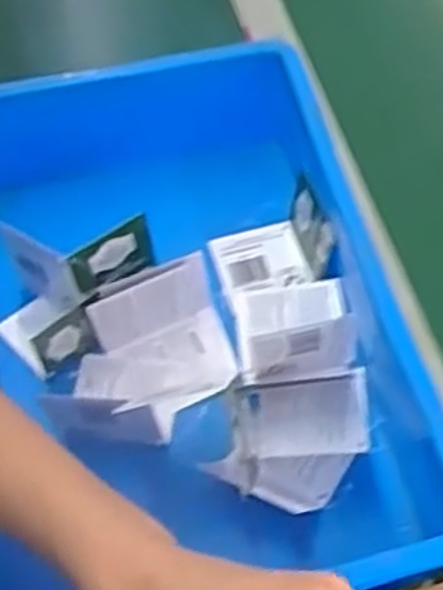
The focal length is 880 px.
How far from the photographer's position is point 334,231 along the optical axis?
1.976ft

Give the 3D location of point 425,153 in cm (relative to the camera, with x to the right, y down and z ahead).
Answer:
(47.1, -32.5, 201.9)

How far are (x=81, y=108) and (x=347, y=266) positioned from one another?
0.762 feet

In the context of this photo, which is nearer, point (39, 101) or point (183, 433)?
point (183, 433)

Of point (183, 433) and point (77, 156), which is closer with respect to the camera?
point (183, 433)

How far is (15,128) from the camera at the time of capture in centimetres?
68.0

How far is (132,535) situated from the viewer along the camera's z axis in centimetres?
39.7

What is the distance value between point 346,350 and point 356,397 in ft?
0.13

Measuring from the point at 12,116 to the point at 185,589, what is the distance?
418 mm

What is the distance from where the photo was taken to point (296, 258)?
2.167 ft

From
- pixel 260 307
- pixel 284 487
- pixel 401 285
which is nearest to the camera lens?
pixel 284 487

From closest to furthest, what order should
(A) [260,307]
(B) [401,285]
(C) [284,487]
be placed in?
(C) [284,487] → (A) [260,307] → (B) [401,285]

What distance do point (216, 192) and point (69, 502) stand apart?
0.38 m

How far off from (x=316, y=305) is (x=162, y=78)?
205 millimetres

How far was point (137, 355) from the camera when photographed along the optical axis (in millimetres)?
620

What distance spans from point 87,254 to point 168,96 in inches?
6.40

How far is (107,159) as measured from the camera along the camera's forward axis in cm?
71.9

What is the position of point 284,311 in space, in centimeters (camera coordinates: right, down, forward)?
(4.4, 1.2, 61.4)

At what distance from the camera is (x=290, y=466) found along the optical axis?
56.3 centimetres

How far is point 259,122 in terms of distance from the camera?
0.71 m

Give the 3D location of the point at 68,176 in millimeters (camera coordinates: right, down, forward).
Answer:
(-120, -93, 720)

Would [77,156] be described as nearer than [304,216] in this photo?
No

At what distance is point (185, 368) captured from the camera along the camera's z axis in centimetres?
60.1
